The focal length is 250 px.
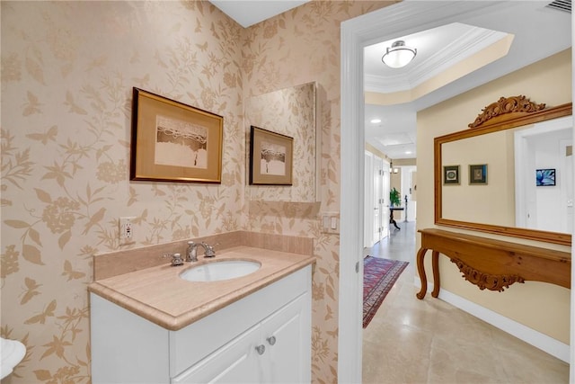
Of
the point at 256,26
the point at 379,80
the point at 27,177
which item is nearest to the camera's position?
the point at 27,177

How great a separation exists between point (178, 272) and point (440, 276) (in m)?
3.07

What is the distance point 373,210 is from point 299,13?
5.06 metres

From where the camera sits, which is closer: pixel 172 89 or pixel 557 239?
pixel 172 89

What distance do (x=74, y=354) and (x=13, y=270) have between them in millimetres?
425

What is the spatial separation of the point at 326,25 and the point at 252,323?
163cm

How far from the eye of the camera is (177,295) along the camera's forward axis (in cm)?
92

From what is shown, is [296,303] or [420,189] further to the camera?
[420,189]

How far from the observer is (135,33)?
1.19m

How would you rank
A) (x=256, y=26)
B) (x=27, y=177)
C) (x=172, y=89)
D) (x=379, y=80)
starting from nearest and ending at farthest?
(x=27, y=177) → (x=172, y=89) → (x=256, y=26) → (x=379, y=80)

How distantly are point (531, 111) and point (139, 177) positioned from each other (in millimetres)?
2980

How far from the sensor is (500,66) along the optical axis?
214cm

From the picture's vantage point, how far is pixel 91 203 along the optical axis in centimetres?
105

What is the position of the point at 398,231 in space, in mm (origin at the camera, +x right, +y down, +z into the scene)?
(3663, 1305, 8234)

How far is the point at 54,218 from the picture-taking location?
37.6 inches

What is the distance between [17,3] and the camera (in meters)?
0.88

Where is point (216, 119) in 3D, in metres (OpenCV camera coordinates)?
(-0.45, -0.45, 1.55)

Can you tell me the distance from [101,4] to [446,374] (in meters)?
2.94

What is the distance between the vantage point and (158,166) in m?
1.27

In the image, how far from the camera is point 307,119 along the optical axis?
150cm

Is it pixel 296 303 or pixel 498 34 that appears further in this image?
pixel 498 34

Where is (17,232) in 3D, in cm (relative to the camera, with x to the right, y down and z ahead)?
(-95, 14, 88)

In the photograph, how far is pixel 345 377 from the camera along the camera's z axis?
4.62 feet
